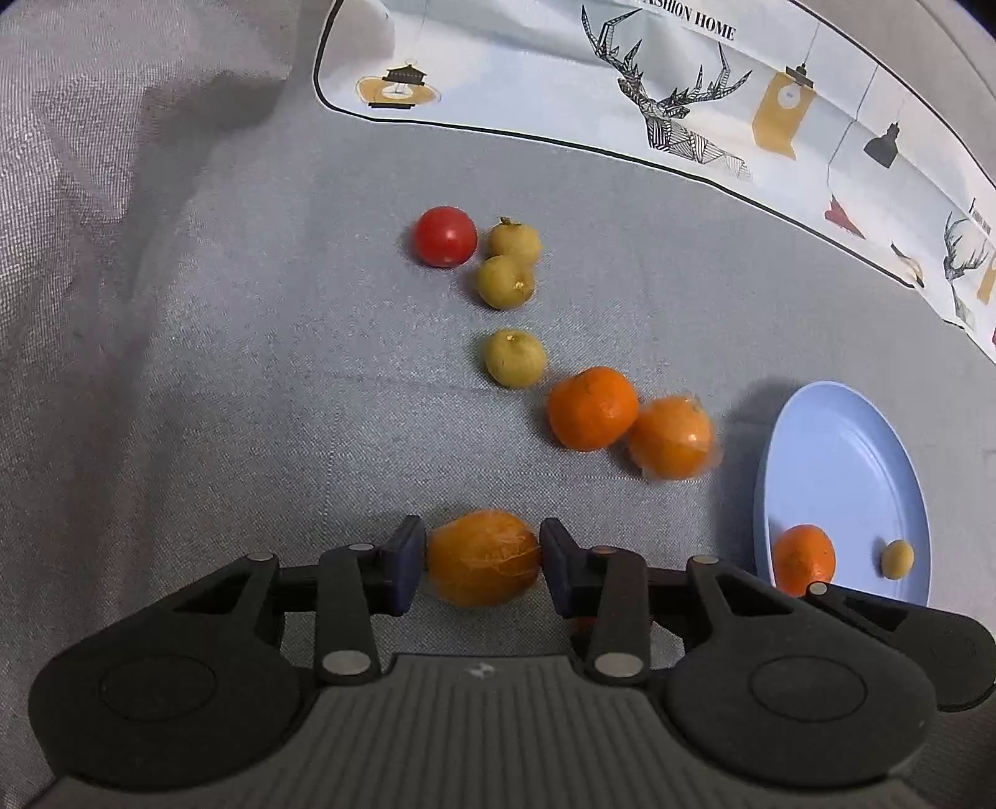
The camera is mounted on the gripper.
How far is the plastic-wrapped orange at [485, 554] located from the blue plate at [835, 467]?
roughly 25.1 centimetres

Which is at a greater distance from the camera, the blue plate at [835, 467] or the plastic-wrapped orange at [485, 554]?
the blue plate

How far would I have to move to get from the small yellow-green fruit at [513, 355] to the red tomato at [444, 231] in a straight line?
roughly 7.3 centimetres

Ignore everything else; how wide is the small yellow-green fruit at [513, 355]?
roughly 2.7 centimetres

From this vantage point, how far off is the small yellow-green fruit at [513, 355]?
roughly 19.3 centimetres

